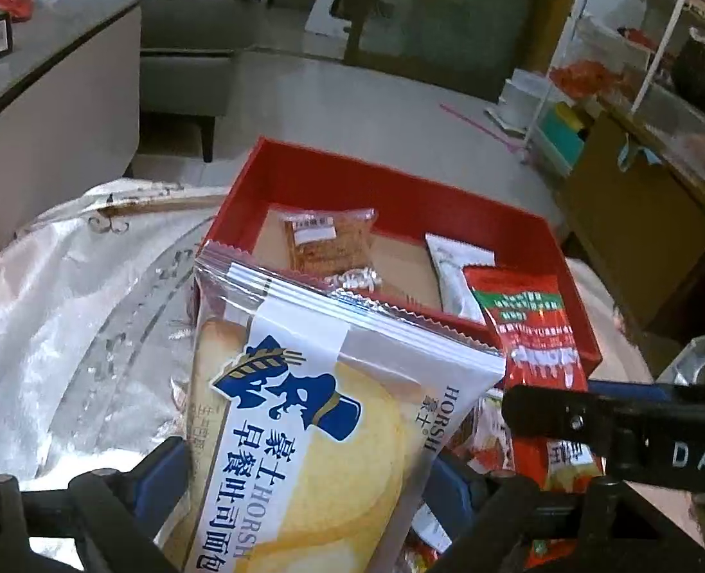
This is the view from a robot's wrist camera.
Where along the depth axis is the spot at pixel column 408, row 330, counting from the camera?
The spot at pixel column 408, row 330 sits about 0.140 metres away.
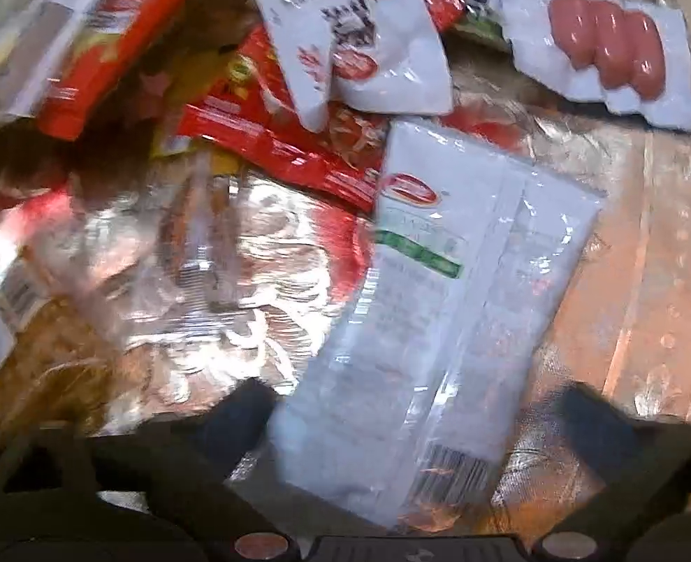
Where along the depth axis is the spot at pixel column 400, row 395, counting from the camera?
The spot at pixel column 400, row 395 sits about 0.135 metres away.
